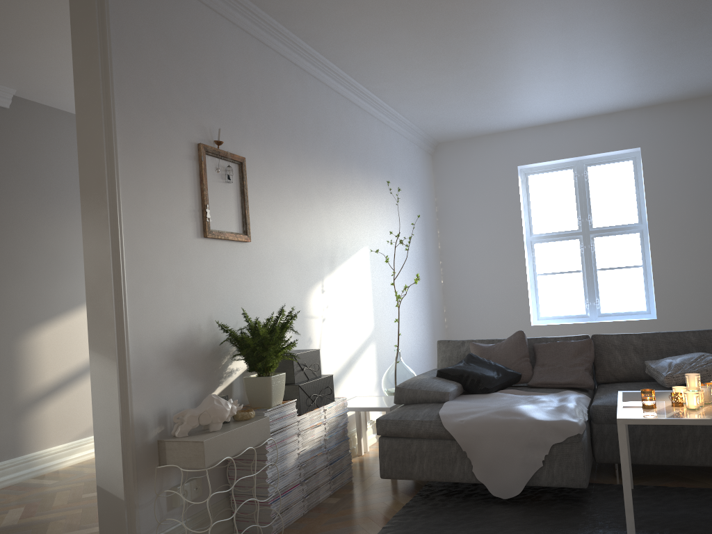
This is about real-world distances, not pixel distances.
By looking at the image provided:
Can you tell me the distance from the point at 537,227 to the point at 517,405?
3860 millimetres

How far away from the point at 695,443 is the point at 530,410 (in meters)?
0.86

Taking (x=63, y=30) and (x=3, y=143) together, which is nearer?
(x=63, y=30)

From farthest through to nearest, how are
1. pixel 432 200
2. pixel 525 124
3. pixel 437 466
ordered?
pixel 432 200, pixel 525 124, pixel 437 466

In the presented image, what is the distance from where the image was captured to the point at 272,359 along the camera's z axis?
3017 mm

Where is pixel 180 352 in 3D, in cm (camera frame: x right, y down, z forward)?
(-80, 34, 280)

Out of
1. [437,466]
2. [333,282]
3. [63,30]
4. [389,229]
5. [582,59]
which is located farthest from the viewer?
[389,229]

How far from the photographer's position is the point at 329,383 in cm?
360

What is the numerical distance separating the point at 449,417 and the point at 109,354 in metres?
1.75

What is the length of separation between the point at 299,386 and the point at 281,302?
60cm

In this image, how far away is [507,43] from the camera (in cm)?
428

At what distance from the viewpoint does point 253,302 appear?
3.38 metres

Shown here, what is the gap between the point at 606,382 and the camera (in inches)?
161

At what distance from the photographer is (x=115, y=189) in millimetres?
2510

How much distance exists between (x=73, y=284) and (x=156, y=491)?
2832mm

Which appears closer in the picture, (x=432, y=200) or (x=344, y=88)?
(x=344, y=88)

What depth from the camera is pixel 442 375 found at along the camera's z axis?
3.95m

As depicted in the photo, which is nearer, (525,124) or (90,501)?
(90,501)

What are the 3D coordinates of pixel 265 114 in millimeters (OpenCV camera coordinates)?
(-538, -969, 3681)

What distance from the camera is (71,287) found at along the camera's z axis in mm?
4876

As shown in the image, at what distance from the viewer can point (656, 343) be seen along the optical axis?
4.00 metres

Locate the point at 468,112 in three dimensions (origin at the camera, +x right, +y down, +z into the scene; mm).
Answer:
(1069, -1556, 5835)

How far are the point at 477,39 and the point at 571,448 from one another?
107 inches
